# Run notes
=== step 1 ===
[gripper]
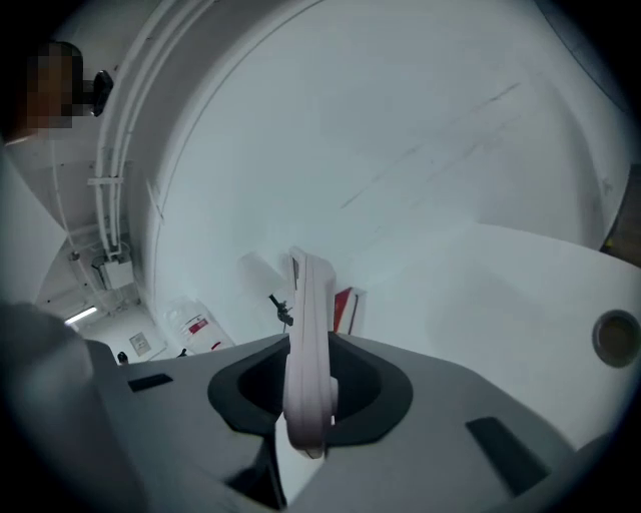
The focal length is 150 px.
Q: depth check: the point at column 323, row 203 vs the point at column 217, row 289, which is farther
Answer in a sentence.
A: Of the point at column 323, row 203 and the point at column 217, row 289, the more distant from the viewpoint is the point at column 217, row 289.
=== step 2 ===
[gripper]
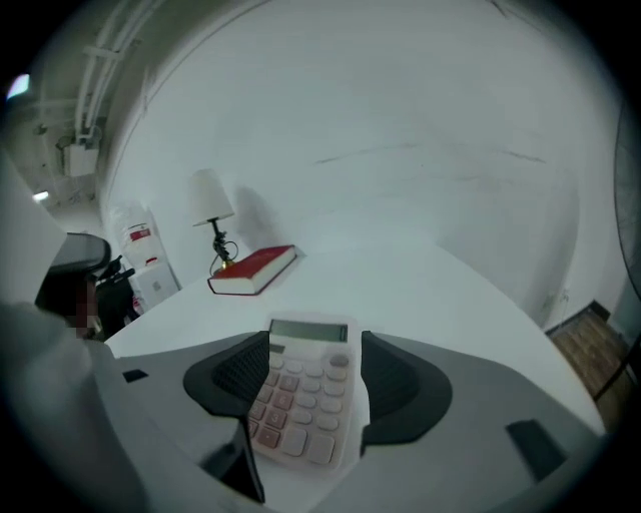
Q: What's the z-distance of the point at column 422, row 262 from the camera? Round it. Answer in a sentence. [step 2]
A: The scene depth at the point at column 422, row 262 is 0.34 meters.
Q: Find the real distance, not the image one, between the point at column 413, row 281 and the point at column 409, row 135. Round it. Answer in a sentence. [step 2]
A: Between the point at column 413, row 281 and the point at column 409, row 135, the distance is 0.44 meters.
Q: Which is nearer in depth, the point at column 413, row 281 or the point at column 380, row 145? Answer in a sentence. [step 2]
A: Between the point at column 413, row 281 and the point at column 380, row 145, the one more in the foreground is the point at column 413, row 281.
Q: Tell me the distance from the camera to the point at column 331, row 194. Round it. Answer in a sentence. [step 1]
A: From the lens, the point at column 331, row 194 is about 0.50 meters away.
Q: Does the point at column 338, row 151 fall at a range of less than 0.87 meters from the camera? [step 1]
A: Yes.
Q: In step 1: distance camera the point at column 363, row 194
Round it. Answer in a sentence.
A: The point at column 363, row 194 has a depth from the camera of 0.47 meters.
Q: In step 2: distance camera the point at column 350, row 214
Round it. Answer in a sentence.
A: The z-distance from the camera to the point at column 350, row 214 is 0.48 meters.
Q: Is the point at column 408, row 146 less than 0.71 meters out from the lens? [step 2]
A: Yes.
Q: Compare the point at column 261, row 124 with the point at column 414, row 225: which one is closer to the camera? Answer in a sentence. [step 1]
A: Between the point at column 261, row 124 and the point at column 414, row 225, the one that comes first in depth is the point at column 414, row 225.
